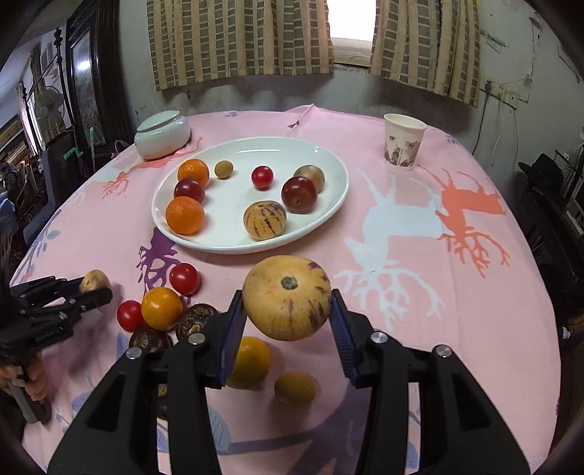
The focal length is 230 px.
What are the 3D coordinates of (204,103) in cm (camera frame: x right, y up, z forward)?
(-44.9, 71.7, 97.2)

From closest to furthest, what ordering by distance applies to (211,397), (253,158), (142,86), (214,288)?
1. (211,397)
2. (214,288)
3. (253,158)
4. (142,86)

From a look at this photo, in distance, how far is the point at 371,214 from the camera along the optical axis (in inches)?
10.11

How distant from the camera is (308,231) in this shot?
200 millimetres

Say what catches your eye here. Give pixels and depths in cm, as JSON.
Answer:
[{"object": "paper cup", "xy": [403, 146], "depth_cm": 29.2}, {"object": "white plate", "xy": [321, 157], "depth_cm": 31.4}, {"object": "orange fruit", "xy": [252, 362], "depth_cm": 12.6}, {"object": "larger tan striped melon", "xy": [287, 302], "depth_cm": 9.6}, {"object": "yellow-orange fruit", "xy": [161, 308], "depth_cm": 15.2}, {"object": "pale lidded ceramic dish", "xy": [162, 134], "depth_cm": 38.2}]

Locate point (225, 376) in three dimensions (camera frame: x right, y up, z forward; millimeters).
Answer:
(-22, -47, 65)

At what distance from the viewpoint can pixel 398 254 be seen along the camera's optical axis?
212mm

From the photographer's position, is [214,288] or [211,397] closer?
[211,397]

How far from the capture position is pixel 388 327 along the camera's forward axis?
16.3 cm

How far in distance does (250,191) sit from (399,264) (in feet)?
0.670

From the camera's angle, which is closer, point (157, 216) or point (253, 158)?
point (157, 216)

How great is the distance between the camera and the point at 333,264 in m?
0.213

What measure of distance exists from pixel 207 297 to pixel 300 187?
14.5 centimetres

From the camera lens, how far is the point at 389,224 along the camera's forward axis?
0.242 m

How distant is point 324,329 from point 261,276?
0.092 meters

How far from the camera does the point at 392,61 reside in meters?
0.574

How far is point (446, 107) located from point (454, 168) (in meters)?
0.678

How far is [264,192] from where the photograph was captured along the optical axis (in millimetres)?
290
